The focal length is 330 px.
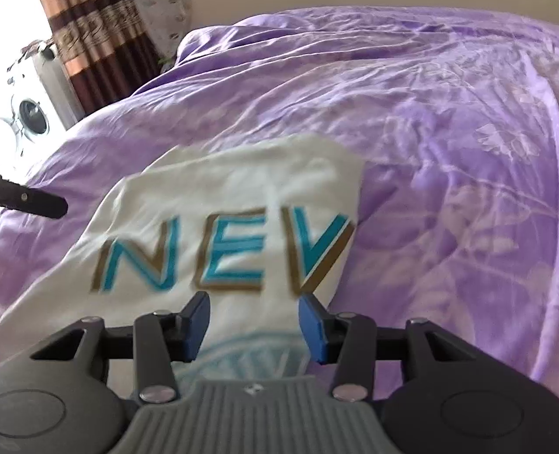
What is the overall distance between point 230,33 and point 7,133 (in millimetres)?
2077

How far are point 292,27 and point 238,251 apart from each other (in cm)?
73.8

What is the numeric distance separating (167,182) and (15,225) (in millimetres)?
237

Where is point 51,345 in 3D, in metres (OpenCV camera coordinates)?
(-0.059, 0.032, 0.067)

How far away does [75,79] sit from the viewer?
1212 mm

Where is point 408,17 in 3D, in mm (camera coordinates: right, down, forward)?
(365, -567, 717)

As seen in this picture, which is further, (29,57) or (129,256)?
(29,57)

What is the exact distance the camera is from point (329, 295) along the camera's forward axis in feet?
0.737

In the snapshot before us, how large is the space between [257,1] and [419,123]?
1603mm

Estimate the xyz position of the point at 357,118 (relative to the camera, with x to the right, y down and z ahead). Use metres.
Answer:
(0.098, -0.132, 0.381)

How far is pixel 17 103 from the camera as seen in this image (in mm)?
1554

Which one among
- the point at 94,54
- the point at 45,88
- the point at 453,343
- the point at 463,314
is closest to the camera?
the point at 453,343

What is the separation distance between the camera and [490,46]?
1.751 ft

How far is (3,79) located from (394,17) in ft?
7.624

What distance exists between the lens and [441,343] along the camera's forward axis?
7.8cm

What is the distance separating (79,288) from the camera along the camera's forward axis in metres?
0.220

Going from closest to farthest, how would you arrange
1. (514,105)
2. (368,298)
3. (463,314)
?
1. (463,314)
2. (368,298)
3. (514,105)

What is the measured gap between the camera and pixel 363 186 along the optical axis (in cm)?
30.5

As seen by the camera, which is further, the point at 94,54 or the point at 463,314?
the point at 94,54

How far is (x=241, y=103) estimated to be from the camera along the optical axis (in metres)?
0.457

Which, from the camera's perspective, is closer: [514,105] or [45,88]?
[514,105]

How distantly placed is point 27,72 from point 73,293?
2015 mm

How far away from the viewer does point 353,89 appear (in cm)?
43.1
